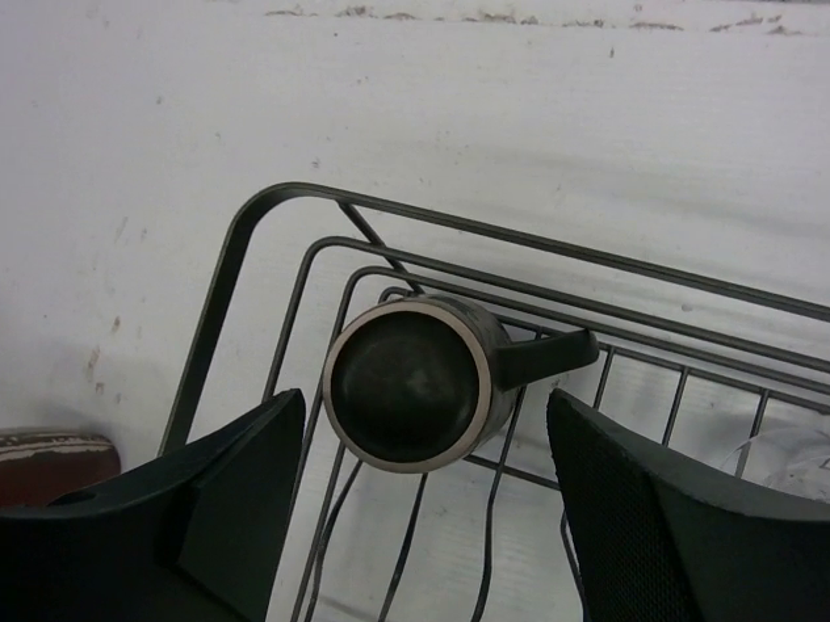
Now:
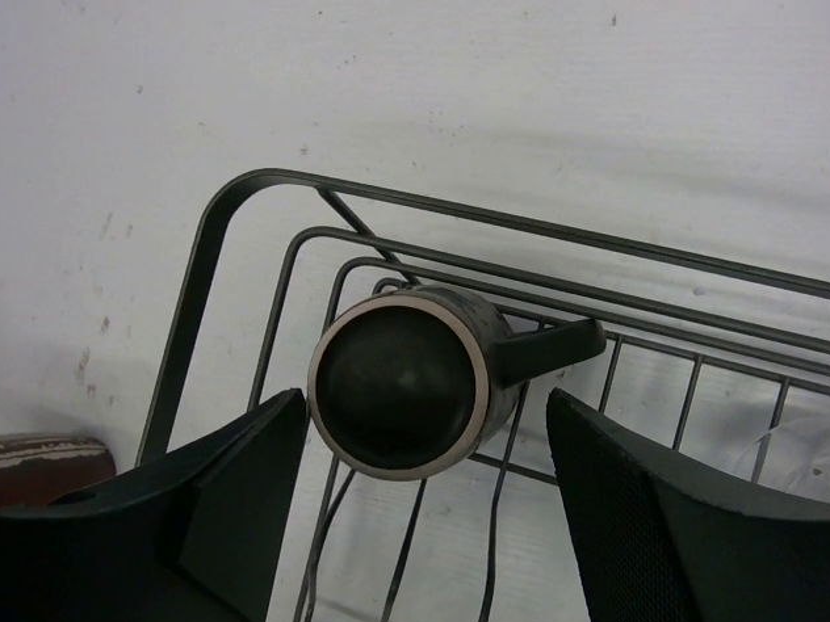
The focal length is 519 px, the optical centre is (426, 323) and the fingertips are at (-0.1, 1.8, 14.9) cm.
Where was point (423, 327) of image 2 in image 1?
[432, 331]
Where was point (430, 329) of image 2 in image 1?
[438, 333]
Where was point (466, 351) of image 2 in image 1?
[471, 354]
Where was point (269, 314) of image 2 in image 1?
[284, 318]
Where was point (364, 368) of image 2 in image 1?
[375, 368]
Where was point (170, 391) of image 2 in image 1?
[191, 391]
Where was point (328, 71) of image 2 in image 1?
[342, 90]
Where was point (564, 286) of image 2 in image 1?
[561, 298]
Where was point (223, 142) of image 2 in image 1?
[239, 153]
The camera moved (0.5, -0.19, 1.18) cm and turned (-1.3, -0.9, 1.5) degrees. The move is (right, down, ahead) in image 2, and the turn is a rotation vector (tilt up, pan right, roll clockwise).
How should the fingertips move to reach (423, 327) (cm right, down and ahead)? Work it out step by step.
Match in image 1: (432, 331)
Lens distortion: small
Corrected for the turn = (432, 331) rotated by (1.3, 0.9, -1.5) degrees = (440, 319)
Parallax in x = 440 - 423 = 17 px
Pixels from centre = 440 - 426 = 14 px
Depth = (focal length * move right - pixels from centre * move ahead) / parallax = (519 * 0.5 - 14 * 1.18) / 17 = (259.5 - 16.52) / 17 = 242.98 / 17 = 14.3 cm
Right of the camera = (x - centre x) * depth / focal length = (423 - 426) * 14.3 / 519 = -0.1 cm
Down from the camera = (y - centre y) * depth / focal length = (327 - 323) * 14.3 / 519 = 0.1 cm
From the fingertips = (right, down, depth) - fingertips = (-0.1, 0.1, 14.3) - (-0.1, 1.8, 14.9) = (0.0, -1.7, -0.6) cm
Between the fingers? maybe
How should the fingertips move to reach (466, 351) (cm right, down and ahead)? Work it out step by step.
Match in image 1: (471, 354)
Lens distortion: small
Corrected for the turn = (471, 354) rotated by (1.3, 0.9, -1.5) degrees = (480, 341)
Parallax in x = 480 - 466 = 14 px
Pixels from centre = 480 - 426 = 54 px
Depth = (focal length * move right - pixels from centre * move ahead) / parallax = (519 * 0.5 - 54 * 1.18) / 14 = (259.5 - 63.72) / 14 = 195.78 / 14 = 14.0 cm
Right of the camera = (x - centre x) * depth / focal length = (466 - 426) * 14.0 / 519 = 1.1 cm
Down from the camera = (y - centre y) * depth / focal length = (351 - 323) * 14.0 / 519 = 0.8 cm
From the fingertips = (right, down, depth) - fingertips = (1.1, 0.8, 14.0) - (-0.1, 1.8, 14.9) = (1.2, -1.0, -0.9) cm
Between the fingers? maybe
